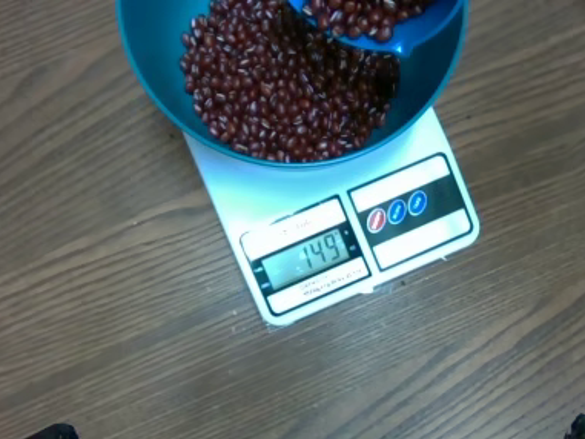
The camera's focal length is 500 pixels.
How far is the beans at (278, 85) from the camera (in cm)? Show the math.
True span ≈ 12.1 cm
Endpoints: (182, 37), (370, 131)
Apparent span = √((370 − 182)² + (131 − 37)²) = 210 px
Distance = focal length × true span / apparent span = 500 × 12.1 / 210 = 28.8 cm
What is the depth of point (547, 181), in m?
0.34
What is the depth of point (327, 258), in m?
0.32
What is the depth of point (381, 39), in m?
0.24
